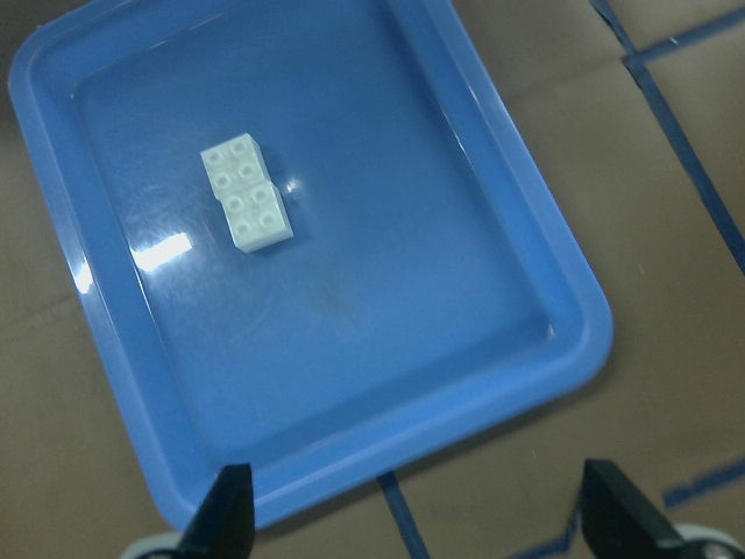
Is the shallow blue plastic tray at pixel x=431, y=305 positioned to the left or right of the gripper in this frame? Right
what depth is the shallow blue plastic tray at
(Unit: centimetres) 32.1cm
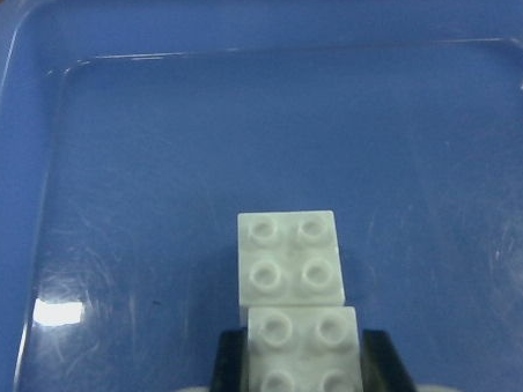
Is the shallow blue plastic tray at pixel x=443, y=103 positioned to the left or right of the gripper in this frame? Right
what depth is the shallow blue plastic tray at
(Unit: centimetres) 23.5cm
